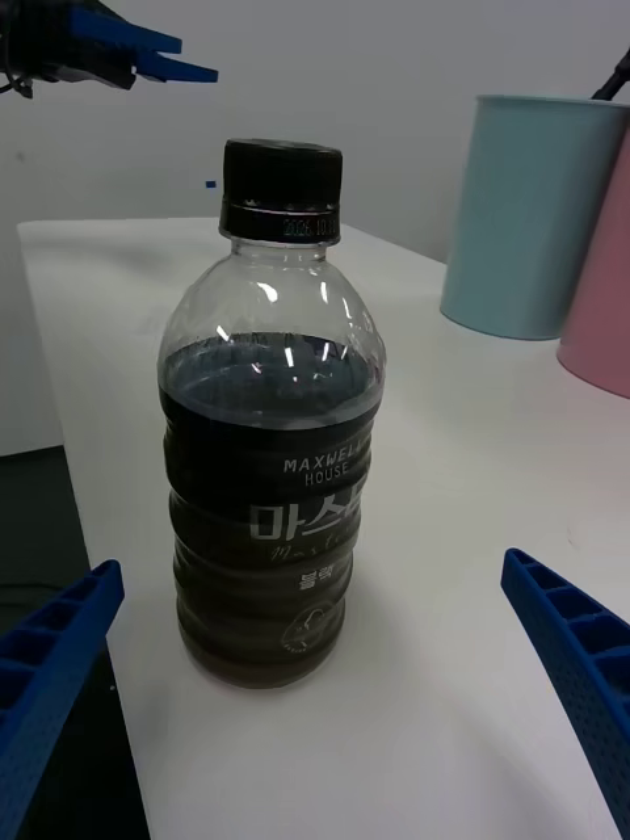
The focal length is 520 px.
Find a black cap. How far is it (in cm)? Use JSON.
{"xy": [281, 175], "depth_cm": 11.6}
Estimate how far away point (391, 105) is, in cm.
161.4
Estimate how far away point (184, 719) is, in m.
0.182
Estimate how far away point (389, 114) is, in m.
1.626
